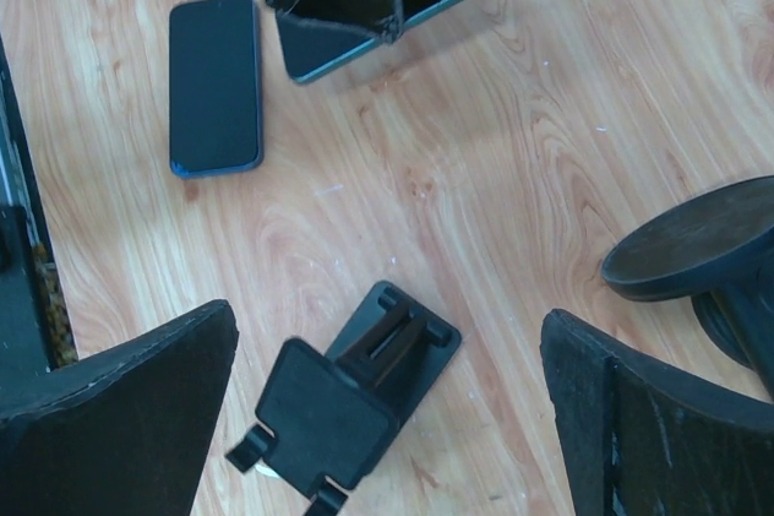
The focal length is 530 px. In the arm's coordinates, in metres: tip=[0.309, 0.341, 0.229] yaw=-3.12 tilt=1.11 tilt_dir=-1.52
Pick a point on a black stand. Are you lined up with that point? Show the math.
Black stand: at (342, 397)
Where the gripper would land, going straight down: (419, 350)
Offset right in the image ≈ -0.033 m
Offset up in the image ≈ -0.027 m
Image right, in the arm's axes = (cos(yaw), sin(yaw)) = (cos(-3.12), sin(-3.12)) = (-1.000, -0.022)
Image up, in the arm's axes = (-sin(yaw), cos(yaw)) = (0.022, -1.000)
Move = offset right · image right + offset up · image up = -0.033 · (-1.000, -0.022) + (-0.027) · (0.022, -1.000) = (0.032, 0.028) m
New position = tip + move = (0.309, 0.341) + (0.032, 0.028) = (0.341, 0.369) m
Distance to move = √(0.032² + 0.028²) = 0.043 m
Lined up (within 0.02 m)? 0.043 ≥ 0.02, so no
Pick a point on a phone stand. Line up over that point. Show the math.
Phone stand: at (770, 320)
Where the gripper would land, going straight down: (419, 350)
Offset right in the image ≈ 0.215 m
Offset up in the image ≈ 0.014 m
Image right, in the arm's axes = (cos(yaw), sin(yaw)) = (cos(-3.12), sin(-3.12)) = (-1.000, -0.022)
Image up, in the arm's axes = (-sin(yaw), cos(yaw)) = (0.022, -1.000)
Move = offset right · image right + offset up · image up = 0.215 · (-1.000, -0.022) + 0.014 · (0.022, -1.000) = (-0.215, -0.019) m
New position = tip + move = (0.309, 0.341) + (-0.215, -0.019) = (0.094, 0.322) m
Distance to move = √((-0.215)² + (-0.019)²) = 0.216 m
Lined up before moving (within 0.02 m)? 0.216 ≥ 0.02, so no
